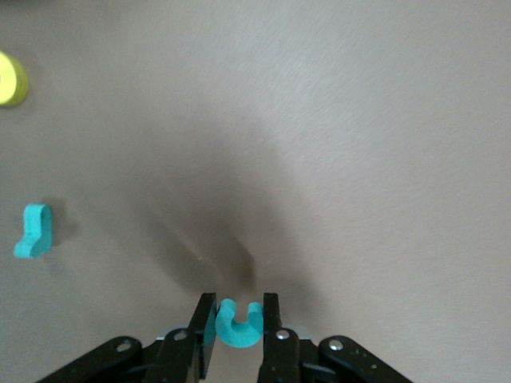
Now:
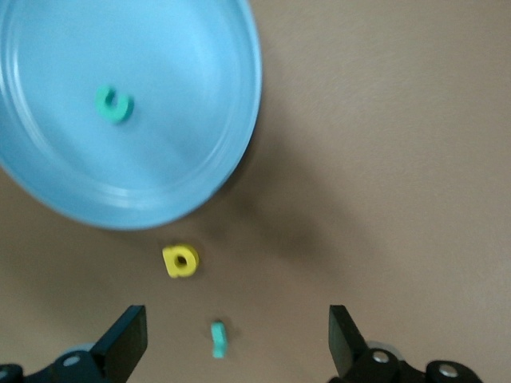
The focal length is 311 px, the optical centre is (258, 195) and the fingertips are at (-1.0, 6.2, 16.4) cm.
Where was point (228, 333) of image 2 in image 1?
[55, 225]
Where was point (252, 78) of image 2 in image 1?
out of view
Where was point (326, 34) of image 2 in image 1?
out of view
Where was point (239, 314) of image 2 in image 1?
[83, 200]
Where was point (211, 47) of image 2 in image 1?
out of view
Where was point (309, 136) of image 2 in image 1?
out of view
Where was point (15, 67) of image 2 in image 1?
out of view
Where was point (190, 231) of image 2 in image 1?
[18, 33]
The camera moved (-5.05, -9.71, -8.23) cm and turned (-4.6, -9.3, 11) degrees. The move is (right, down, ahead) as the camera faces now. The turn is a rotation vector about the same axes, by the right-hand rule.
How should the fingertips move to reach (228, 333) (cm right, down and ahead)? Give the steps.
Same point in image 1: (55, 225)
Lens distortion: small
Without the rotation = (55, 225) rotated by (4.6, 9.3, -11) degrees = (128, 229)
Shift in y = 229 - 333 = -104 px
Pixels from centre = 229 - 195 = 34 px
Depth = (focal length * move down - pixels from centre * move ahead) / shift = (311 * (-9.71) - 34 * (-8.23)) / (-104) = (-3019.81 - (-279.82)) / (-104) = -2739.99 / (-104) = 26.3 cm
Right of the camera = (x - centre x) * depth / focal length = (228 - 258) * 26.3 / 311 = -2.5 cm
Down from the camera = (y - centre y) * depth / focal length = (333 - 195) * 26.3 / 311 = 11.7 cm
Offset = (right, down, depth) - fingertips = (-2.5, 11.7, 26.3) - (-1.0, 6.2, 16.4) = (-1.5, 5.5, 9.9) cm
Is that point where the fingertips would close? no
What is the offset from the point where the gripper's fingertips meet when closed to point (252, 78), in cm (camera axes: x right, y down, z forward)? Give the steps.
Same point in image 1: out of view, so can't triangulate
Depth: about 18.8 cm
Right of the camera = (x - centre x) * depth / focal length = (252 - 258) * 18.8 / 311 = -0.4 cm
Down from the camera = (y - centre y) * depth / focal length = (78 - 195) * 18.8 / 311 = -7.1 cm
Offset = (right, down, depth) - fingertips = (-0.4, -7.1, 18.8) - (-1.0, 6.2, 16.4) = (0.6, -13.3, 2.4) cm
Is that point where the fingertips would close? no
